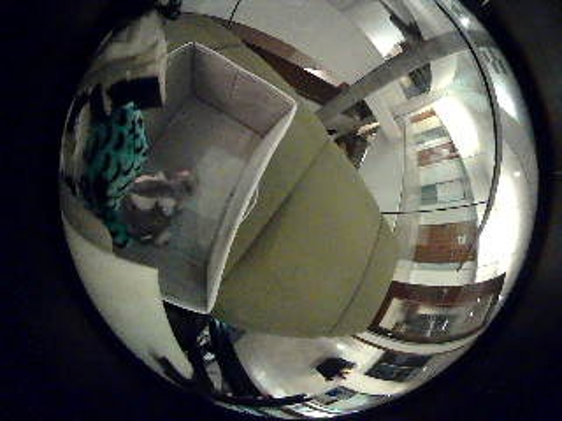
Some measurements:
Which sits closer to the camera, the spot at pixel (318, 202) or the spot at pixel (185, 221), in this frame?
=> The spot at pixel (185, 221).
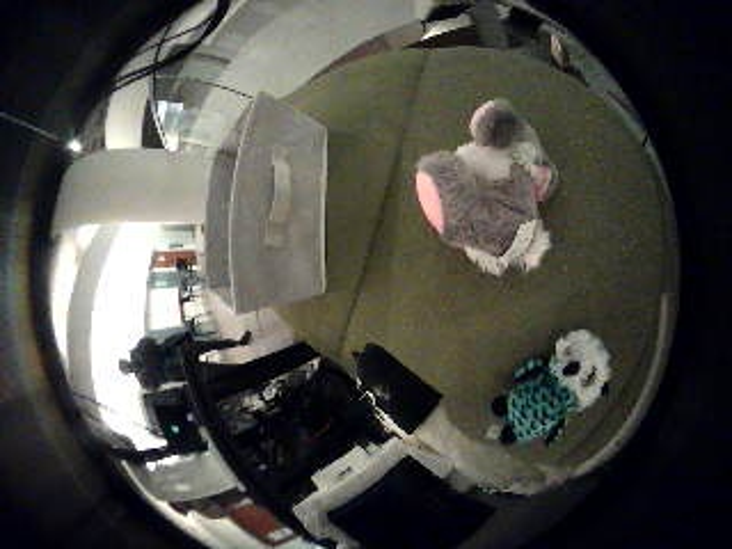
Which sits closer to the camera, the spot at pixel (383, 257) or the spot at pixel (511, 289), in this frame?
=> The spot at pixel (511, 289).
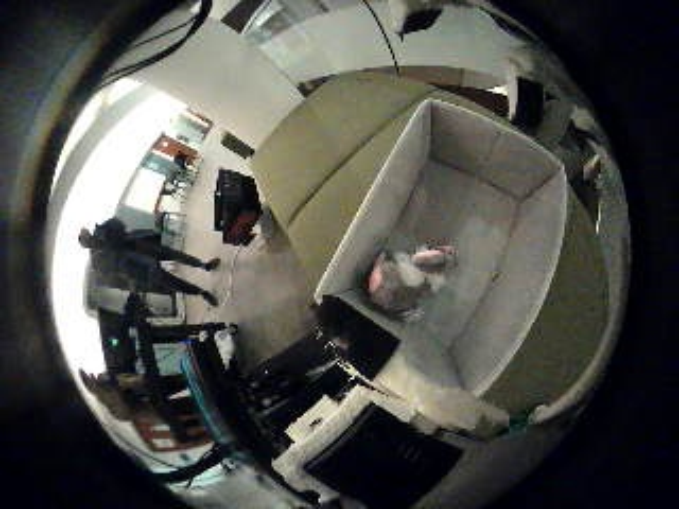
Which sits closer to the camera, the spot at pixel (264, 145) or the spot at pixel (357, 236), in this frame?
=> The spot at pixel (357, 236).
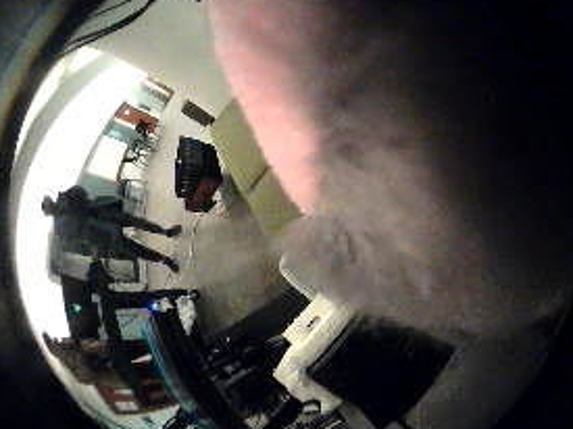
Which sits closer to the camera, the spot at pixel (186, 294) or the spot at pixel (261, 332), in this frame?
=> The spot at pixel (261, 332).
